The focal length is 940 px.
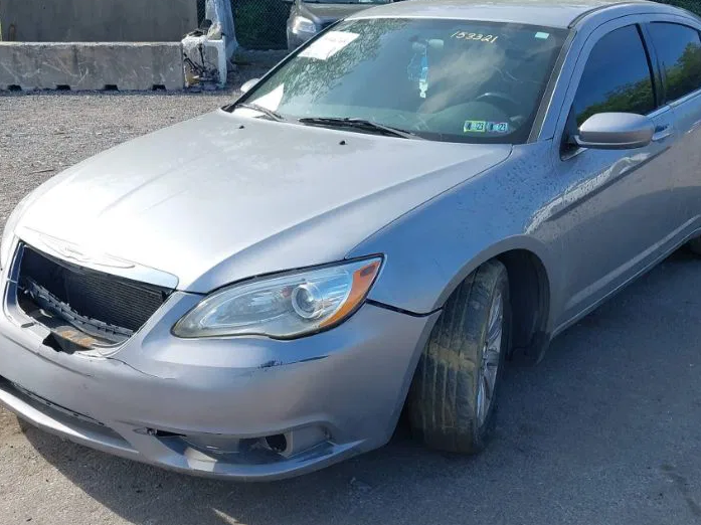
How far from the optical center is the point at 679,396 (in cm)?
423

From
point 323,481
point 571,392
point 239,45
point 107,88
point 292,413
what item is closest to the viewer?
point 292,413

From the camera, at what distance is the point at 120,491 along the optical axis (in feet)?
11.2

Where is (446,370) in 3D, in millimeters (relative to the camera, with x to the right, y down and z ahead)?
(339, 383, 3335)

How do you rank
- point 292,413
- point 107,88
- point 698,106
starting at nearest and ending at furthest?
point 292,413 → point 698,106 → point 107,88

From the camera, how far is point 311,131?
4180 millimetres

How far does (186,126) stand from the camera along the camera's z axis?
4.54 meters

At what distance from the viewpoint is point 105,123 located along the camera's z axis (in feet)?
34.7

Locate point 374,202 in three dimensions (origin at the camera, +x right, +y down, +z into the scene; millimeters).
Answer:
(86, -213, 3333)

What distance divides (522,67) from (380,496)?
200cm

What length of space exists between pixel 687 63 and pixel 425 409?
2984mm

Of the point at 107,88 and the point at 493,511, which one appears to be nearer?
the point at 493,511

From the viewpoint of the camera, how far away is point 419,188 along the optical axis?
3.45 m

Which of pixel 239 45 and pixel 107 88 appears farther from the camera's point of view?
pixel 239 45

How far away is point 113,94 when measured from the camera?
12903 mm

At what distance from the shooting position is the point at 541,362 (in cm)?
452

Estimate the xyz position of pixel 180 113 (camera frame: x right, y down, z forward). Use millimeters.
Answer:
(-2082, -1830, 11491)

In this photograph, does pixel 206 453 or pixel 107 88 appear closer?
pixel 206 453

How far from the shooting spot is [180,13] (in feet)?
51.3

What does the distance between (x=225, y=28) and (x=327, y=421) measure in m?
13.7

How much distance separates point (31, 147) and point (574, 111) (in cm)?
649

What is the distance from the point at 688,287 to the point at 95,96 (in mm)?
9238

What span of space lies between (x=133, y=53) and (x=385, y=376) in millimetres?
10897
